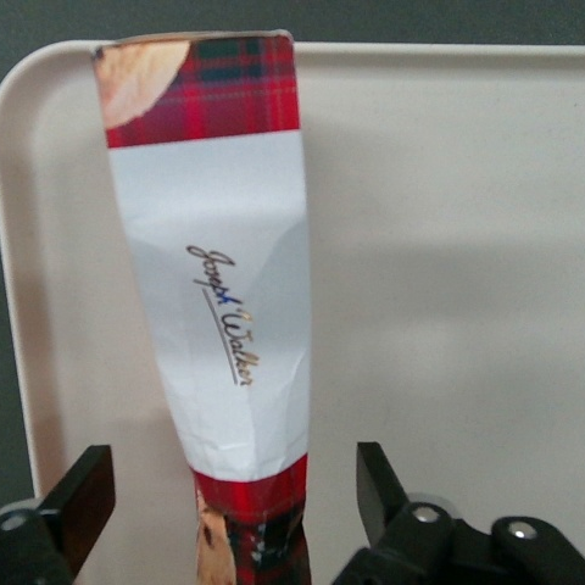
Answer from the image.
left or right to line up w/ the tray @ (483,304)? -> right
Report the tray @ (483,304)'s offset above or below the gripper's aim line in the tool frame. [centimetres] Digits only. Positive means down. -> -4.5
What is the vertical displacement of the red cookie box @ (218,280) from the gripper axis in the gripper frame in centimetres? Digits only. Use signs: + is down. -> -6.6
What's the along-axis gap between the gripper tips and the tray @ (483,304) in centimetres? Digits only. -> 3.5
